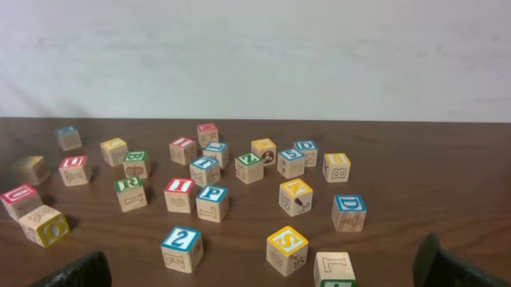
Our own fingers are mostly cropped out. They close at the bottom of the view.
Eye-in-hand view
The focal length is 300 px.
Prompt: The green-faced cube at (333,269), left of the hand or right of it?
A) right
B) left
Response: A) right

Prompt: quick check: the red-lettered cube at (180,191) left or right of the tool tip
A) left
B) right
Response: A) left

Prompt: Is the yellow-faced cube at (296,192) less than 0.2 metres from where the fingers end?
A) Yes
B) No
Response: B) No

Prompt: What distance is the red-lettered cube at (180,191) from the camera at?
A) 0.352 metres
B) 0.627 metres
Response: A) 0.352 metres

Prompt: If the gripper moves 0.06 metres in the direction it points, is it still short of the green-faced cube at (333,269), or not?
A) No
B) Yes
Response: B) Yes

